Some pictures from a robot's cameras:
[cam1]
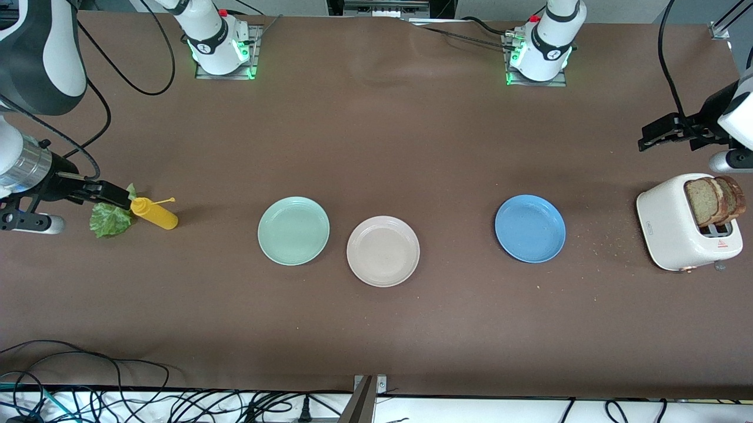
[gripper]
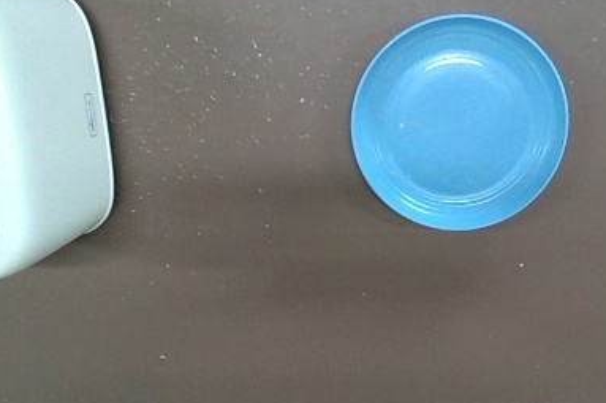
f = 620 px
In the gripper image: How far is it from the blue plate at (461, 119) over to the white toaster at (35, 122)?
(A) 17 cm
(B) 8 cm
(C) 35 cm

(C) 35 cm

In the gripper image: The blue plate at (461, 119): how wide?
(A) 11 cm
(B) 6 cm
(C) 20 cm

(C) 20 cm

